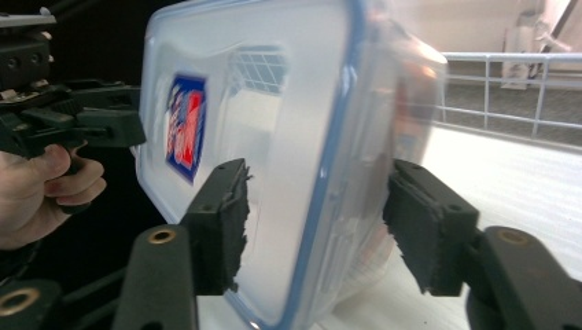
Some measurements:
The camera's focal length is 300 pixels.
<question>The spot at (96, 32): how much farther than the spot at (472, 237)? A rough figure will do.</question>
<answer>90cm</answer>
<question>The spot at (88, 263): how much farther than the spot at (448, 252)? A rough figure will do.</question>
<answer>108cm</answer>
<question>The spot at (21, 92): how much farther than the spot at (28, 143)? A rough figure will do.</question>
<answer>4cm</answer>
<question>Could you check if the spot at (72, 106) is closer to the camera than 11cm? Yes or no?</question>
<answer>no</answer>
